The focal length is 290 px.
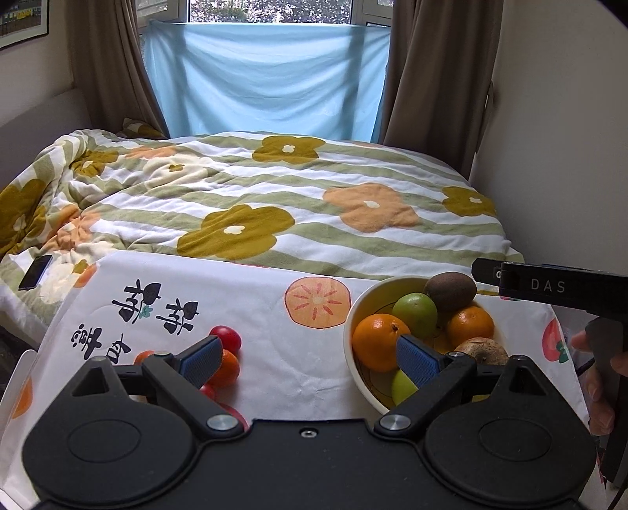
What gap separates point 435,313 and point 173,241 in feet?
2.146

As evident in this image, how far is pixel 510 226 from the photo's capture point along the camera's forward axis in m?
0.983

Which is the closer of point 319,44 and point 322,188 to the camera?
point 322,188

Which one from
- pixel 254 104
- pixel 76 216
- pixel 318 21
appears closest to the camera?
pixel 76 216

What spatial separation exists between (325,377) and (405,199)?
0.775 meters

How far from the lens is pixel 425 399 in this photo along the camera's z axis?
7.0 centimetres

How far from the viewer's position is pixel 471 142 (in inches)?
46.55

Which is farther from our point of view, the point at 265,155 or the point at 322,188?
the point at 265,155

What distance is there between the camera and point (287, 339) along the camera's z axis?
319 mm

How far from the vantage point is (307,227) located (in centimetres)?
75.1

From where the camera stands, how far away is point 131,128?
130.2 cm

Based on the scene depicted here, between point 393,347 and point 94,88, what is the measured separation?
1.900 m

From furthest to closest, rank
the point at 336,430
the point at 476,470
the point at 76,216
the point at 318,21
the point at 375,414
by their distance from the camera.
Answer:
the point at 318,21 → the point at 76,216 → the point at 375,414 → the point at 336,430 → the point at 476,470

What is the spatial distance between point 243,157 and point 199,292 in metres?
0.867

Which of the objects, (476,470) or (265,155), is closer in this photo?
(476,470)

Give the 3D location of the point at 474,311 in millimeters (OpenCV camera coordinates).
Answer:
(190, 45, 296)

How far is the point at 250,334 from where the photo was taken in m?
0.319

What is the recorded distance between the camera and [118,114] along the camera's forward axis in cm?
127.3

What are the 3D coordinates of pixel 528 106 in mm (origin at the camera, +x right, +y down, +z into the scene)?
(866, -650, 761)

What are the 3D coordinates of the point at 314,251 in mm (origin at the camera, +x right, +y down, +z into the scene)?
(15, -48, 686)

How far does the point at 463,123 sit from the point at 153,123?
1.678 m

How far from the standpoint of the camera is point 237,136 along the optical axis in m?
1.163

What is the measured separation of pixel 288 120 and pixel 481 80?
102.3 cm
